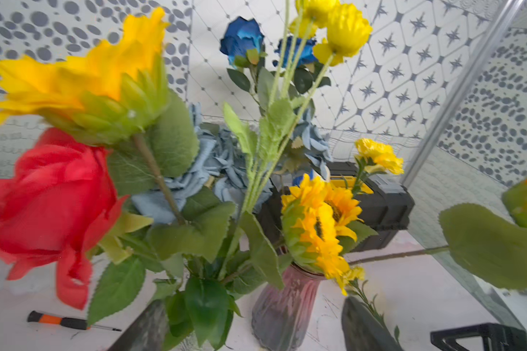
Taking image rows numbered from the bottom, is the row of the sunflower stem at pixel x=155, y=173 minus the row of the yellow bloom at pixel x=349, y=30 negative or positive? Negative
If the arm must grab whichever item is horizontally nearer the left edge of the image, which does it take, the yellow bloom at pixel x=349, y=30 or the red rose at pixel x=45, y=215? The red rose
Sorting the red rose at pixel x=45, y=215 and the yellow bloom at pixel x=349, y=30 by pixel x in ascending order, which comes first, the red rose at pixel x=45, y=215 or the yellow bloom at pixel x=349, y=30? The red rose
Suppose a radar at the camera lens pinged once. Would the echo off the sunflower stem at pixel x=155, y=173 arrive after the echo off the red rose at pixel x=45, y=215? Yes
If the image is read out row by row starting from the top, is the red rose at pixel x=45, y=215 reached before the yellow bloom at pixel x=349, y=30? No
